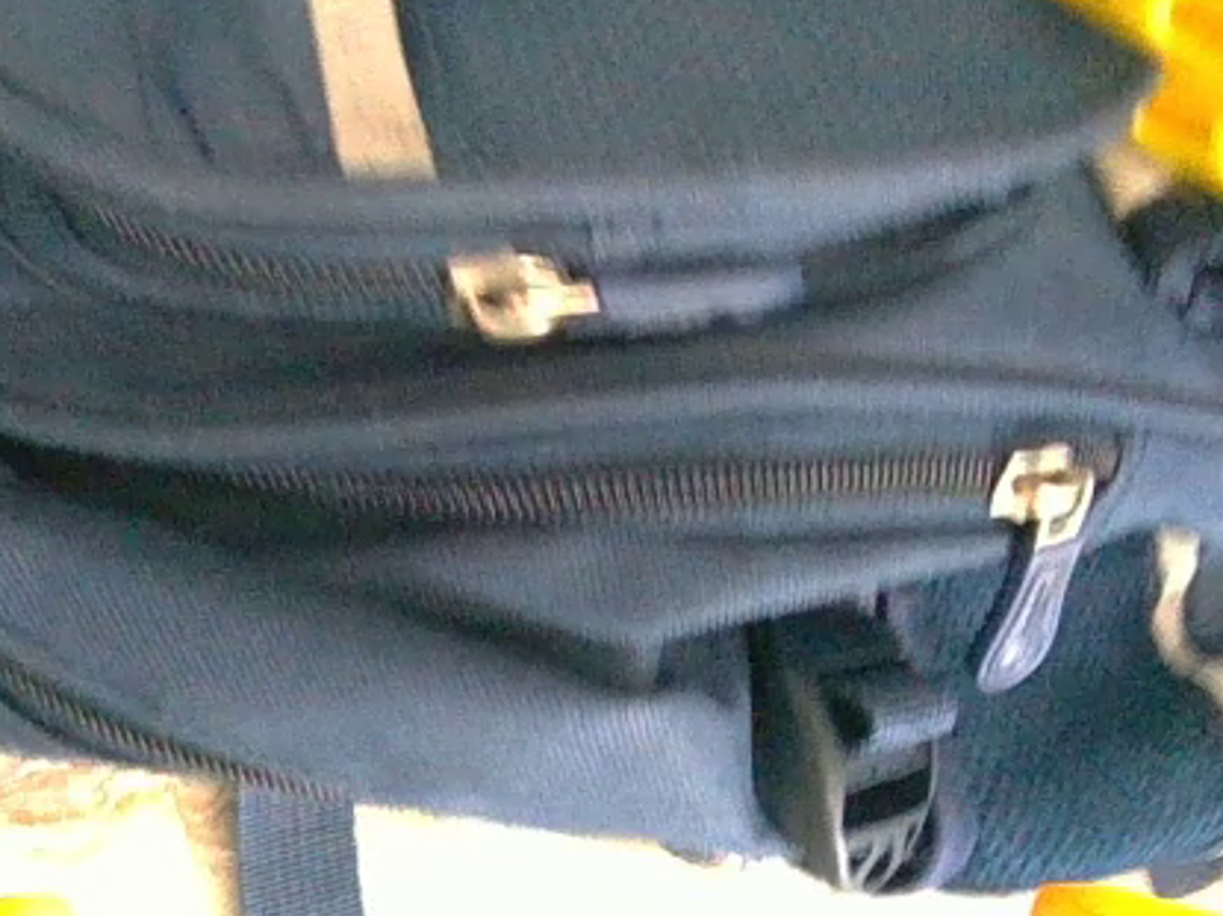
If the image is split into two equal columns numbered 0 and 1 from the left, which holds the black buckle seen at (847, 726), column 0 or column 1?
column 1
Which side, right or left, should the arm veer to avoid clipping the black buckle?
left
